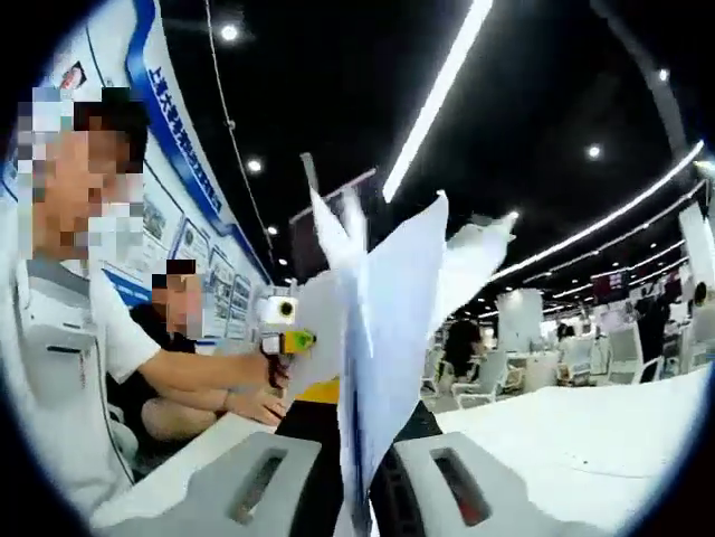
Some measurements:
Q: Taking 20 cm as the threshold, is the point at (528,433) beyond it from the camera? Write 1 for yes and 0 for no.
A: 1
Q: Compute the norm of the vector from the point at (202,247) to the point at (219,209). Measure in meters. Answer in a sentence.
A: The Euclidean distance from the point at (202,247) to the point at (219,209) measures 0.583 m.
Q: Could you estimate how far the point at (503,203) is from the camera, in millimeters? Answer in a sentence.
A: The estimated depth of the point at (503,203) from the camera is 2782 mm.
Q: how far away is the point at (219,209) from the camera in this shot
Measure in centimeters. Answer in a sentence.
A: The estimated depth of the point at (219,209) from the camera is 252.0 cm.
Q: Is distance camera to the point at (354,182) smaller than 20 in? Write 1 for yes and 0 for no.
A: 0
